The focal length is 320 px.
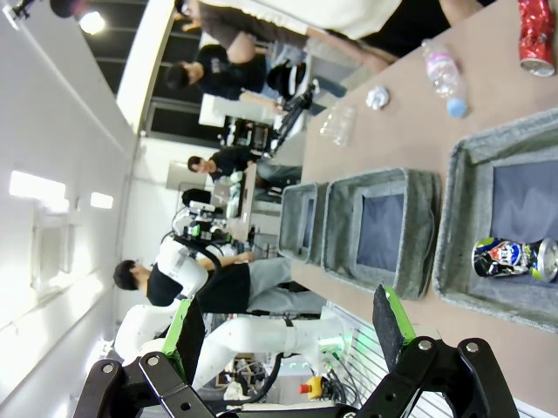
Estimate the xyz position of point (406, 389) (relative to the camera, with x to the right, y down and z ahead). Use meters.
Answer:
(0.037, 0.049, 0.076)

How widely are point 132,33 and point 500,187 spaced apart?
6.276 metres

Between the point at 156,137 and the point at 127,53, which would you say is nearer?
the point at 127,53

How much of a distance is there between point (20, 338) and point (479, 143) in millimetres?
2795

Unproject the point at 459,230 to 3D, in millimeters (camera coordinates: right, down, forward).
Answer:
(256, 19, 397)

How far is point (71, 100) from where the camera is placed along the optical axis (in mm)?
2588

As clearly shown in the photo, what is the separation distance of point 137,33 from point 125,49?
36.7 centimetres

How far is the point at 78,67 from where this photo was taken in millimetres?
2567

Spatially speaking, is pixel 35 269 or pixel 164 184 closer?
pixel 35 269

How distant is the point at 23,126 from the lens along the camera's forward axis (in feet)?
5.853

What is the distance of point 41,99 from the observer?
1981 millimetres

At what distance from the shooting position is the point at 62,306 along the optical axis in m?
2.656

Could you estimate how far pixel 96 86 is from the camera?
3237mm

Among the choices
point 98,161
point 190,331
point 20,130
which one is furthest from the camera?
point 98,161

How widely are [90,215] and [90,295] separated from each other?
3.436ft

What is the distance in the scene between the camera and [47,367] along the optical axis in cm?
215.2

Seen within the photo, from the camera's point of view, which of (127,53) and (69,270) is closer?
(69,270)

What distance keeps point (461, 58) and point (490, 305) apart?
415mm

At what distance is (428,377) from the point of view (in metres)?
0.086

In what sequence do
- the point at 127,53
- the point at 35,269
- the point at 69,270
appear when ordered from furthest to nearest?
1. the point at 127,53
2. the point at 69,270
3. the point at 35,269

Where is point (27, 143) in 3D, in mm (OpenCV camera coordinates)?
(-1924, -568, 1890)

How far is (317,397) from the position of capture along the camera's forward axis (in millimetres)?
998

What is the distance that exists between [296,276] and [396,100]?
69.1 centimetres
